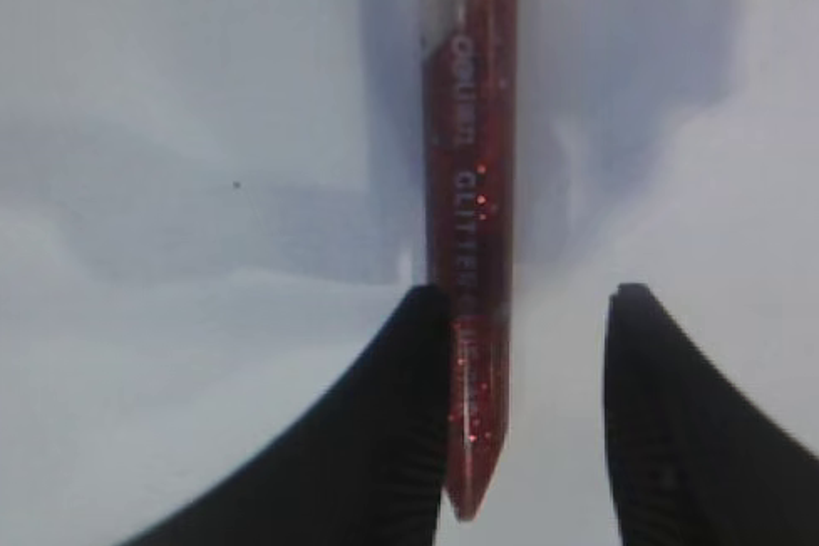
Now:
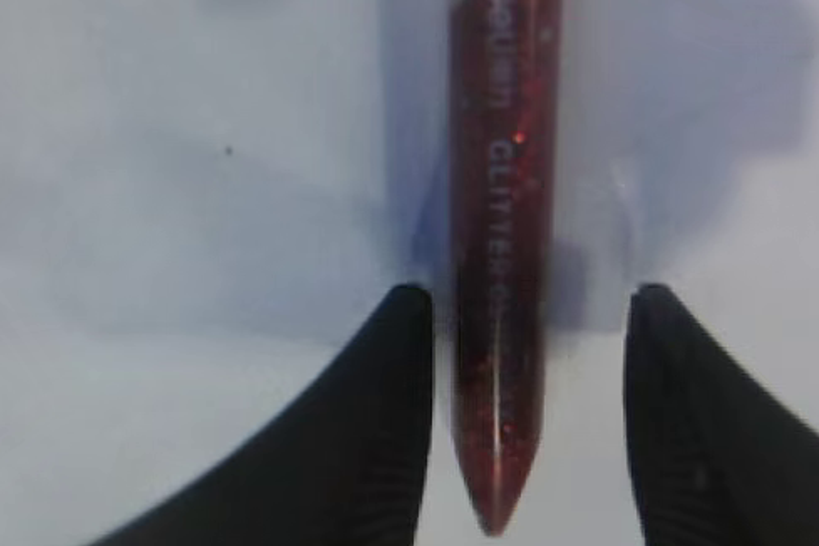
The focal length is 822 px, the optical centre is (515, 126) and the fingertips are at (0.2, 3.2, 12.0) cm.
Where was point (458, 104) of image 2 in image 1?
[430, 141]
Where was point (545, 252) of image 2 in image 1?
[506, 262]
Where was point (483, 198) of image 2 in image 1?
[451, 220]
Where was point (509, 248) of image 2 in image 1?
[475, 263]
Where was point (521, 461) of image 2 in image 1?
[490, 450]
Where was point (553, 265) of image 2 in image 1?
[513, 267]
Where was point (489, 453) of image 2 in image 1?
[462, 446]
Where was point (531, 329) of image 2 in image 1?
[496, 330]
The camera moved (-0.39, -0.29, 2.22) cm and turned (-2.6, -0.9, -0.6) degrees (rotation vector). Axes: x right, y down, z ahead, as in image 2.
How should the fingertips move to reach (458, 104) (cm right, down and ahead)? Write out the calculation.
In image 1: (430, 141)
Lens distortion: small
Corrected for the turn = (430, 141) rotated by (2.6, 0.9, 0.6) degrees = (443, 103)
Disparity in x = 443 - 458 = -15 px
Pixels from centre = 443 - 515 = -72 px
Depth = (focal length * move right - pixels from centre * move ahead) / disparity = (822 * (-0.39) - (-72) * 2.22) / (-15) = (-320.58 - (-159.84)) / (-15) = -160.74 / (-15) = 10.7 cm
Right of the camera = (x - centre x) * depth / focal length = (458 - 515) * 10.7 / 822 = -0.7 cm
Down from the camera = (y - centre y) * depth / focal length = (104 - 126) * 10.7 / 822 = -0.3 cm
From the fingertips = (right, down, depth) - fingertips = (-0.7, -0.3, 10.7) - (0.2, 3.2, 12.0) = (-0.9, -3.5, -1.3) cm
Would closing now pinch that exact spot? no
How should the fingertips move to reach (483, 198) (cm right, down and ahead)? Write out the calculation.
In image 1: (451, 220)
Lens distortion: small
Corrected for the turn = (451, 220) rotated by (2.6, 0.9, 0.6) degrees = (463, 182)
Disparity in x = 463 - 483 = -20 px
Pixels from centre = 463 - 515 = -52 px
Depth = (focal length * move right - pixels from centre * move ahead) / disparity = (822 * (-0.39) - (-52) * 2.22) / (-20) = (-320.58 - (-115.44)) / (-20) = -205.14 / (-20) = 10.3 cm
Right of the camera = (x - centre x) * depth / focal length = (483 - 515) * 10.3 / 822 = -0.4 cm
Down from the camera = (y - centre y) * depth / focal length = (198 - 126) * 10.3 / 822 = 0.9 cm
From the fingertips = (right, down, depth) - fingertips = (-0.4, 0.9, 10.3) - (0.2, 3.2, 12.0) = (-0.6, -2.3, -1.7) cm
Would closing now pinch that exact spot? no
